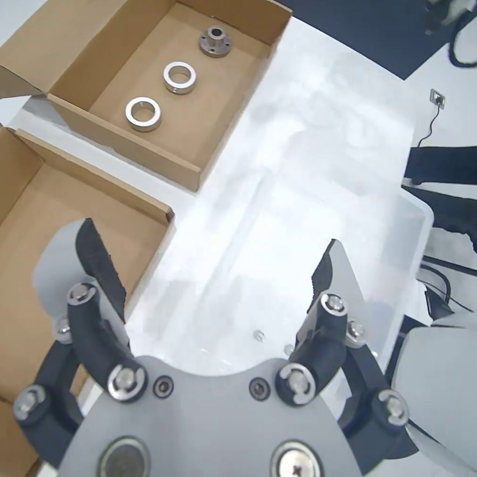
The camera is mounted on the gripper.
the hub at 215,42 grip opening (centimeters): 5
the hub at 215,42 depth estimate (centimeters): 36
